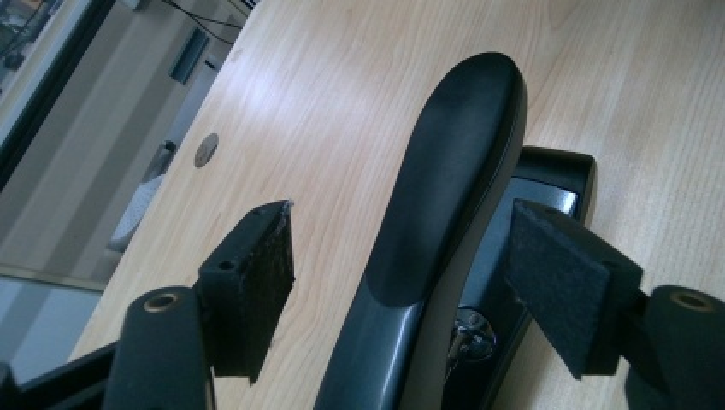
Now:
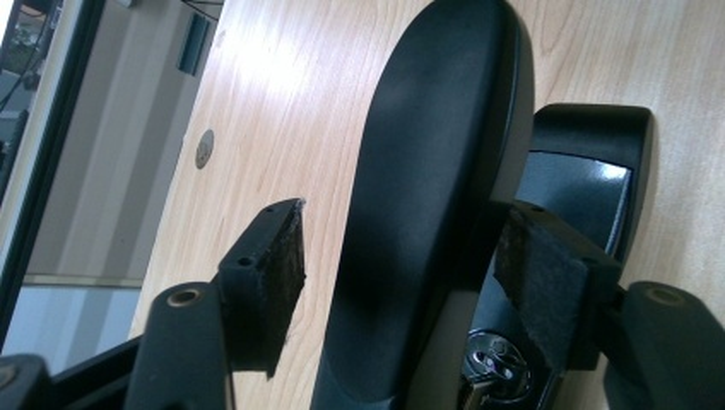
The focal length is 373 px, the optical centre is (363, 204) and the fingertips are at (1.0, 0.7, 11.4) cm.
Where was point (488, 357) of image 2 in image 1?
[463, 326]
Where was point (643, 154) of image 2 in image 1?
[587, 185]
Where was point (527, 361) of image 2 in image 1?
[495, 330]
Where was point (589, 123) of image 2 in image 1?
[552, 161]
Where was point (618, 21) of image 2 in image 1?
[577, 95]
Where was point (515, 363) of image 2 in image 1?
[485, 331]
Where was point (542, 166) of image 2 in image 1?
[518, 188]
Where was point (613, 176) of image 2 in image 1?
[566, 198]
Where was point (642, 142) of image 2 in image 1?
[586, 177]
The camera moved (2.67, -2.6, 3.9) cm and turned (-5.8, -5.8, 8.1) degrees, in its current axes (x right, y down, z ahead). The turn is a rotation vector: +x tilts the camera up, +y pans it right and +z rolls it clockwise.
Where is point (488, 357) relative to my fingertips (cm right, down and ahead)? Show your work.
Same point in image 1: (463, 326)
Lens distortion: small
Without the rotation = (463, 326) rotated by (5.8, 5.8, -8.1) degrees = (515, 271)
Disparity in y = 271 - 357 = -86 px
Pixels from centre = 271 - 204 = 67 px
Depth = (focal length * move down - pixels from centre * move ahead) / disparity = (373 * (-2.6) - 67 * 3.9) / (-86) = (-969.8 - 261.3) / (-86) = -1231.1 / (-86) = 14.3 cm
Right of the camera = (x - centre x) * depth / focal length = (488 - 363) * 14.3 / 373 = 4.8 cm
Down from the camera = (y - centre y) * depth / focal length = (357 - 204) * 14.3 / 373 = 5.9 cm
From the fingertips = (right, down, depth) - fingertips = (4.8, 5.9, 14.3) - (1.0, 0.7, 11.4) = (3.8, 5.2, 2.9) cm
Between the fingers? no
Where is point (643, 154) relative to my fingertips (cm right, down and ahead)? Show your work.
Same point in image 1: (587, 185)
Lens distortion: small
Without the rotation = (587, 185) rotated by (5.8, 5.8, -8.1) degrees = (638, 107)
Disparity in y = 107 - 154 = -47 px
Pixels from centre = 107 - 204 = -97 px
Depth = (focal length * move down - pixels from centre * move ahead) / disparity = (373 * (-2.6) - (-97) * 3.9) / (-47) = (-969.8 - (-378.3)) / (-47) = -591.5 / (-47) = 12.6 cm
Right of the camera = (x - centre x) * depth / focal length = (643 - 363) * 12.6 / 373 = 9.5 cm
Down from the camera = (y - centre y) * depth / focal length = (154 - 204) * 12.6 / 373 = -1.7 cm
From the fingertips = (right, down, depth) - fingertips = (9.5, -1.7, 12.6) - (1.0, 0.7, 11.4) = (8.5, -2.4, 1.2) cm
Between the fingers? no
